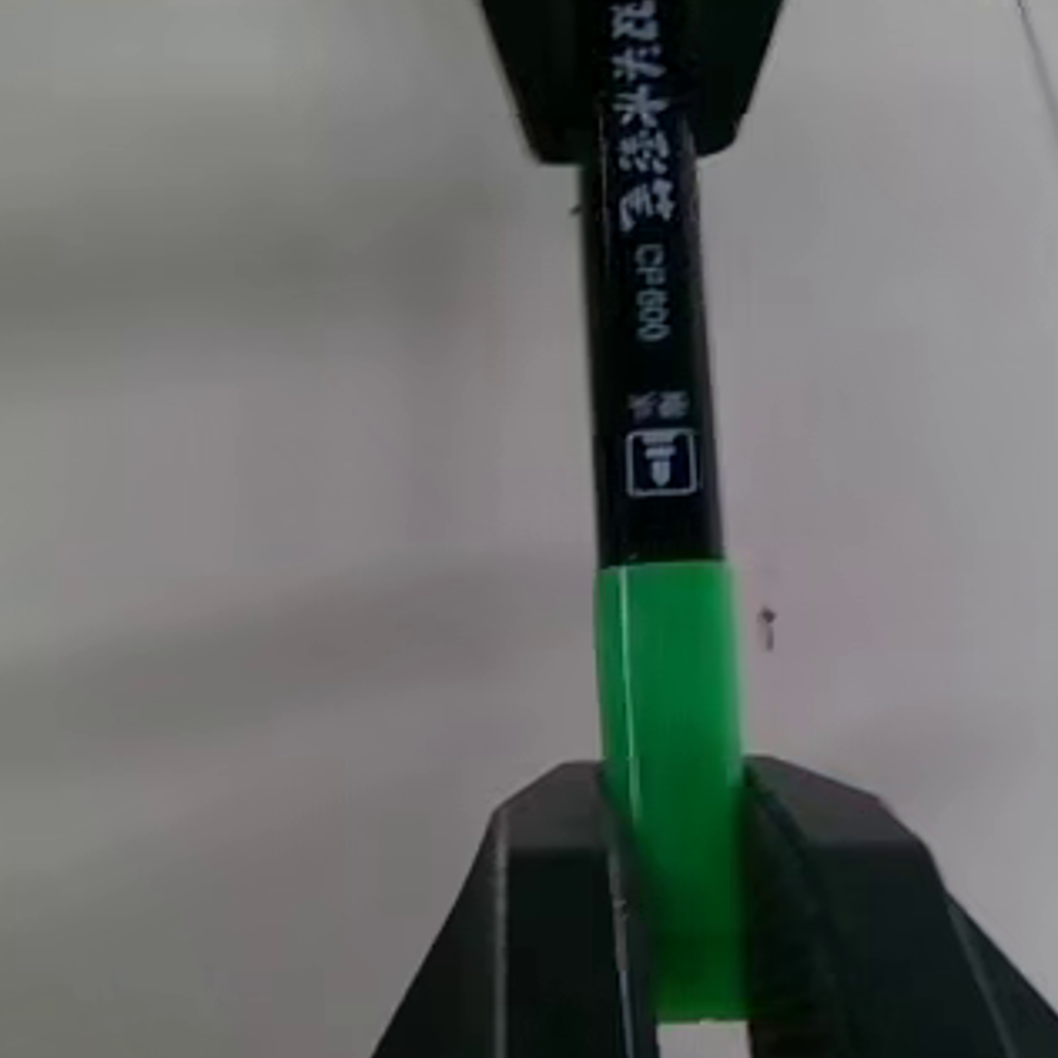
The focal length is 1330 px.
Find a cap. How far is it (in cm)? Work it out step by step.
Pixel: (677, 738)
Endpoints: (664, 562), (684, 1017)
Apparent span = √((684 - 664)² + (1017 - 562)²) = 455 px
True span ≈ 3.3 cm
Distance = focal length · true span / apparent span = 1330 · 3.3 / 455 = 9.6 cm
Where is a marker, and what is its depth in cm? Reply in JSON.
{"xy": [644, 299], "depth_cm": 10.4}
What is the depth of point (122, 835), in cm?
15.1
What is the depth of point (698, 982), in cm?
9.2
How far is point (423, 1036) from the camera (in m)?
0.068
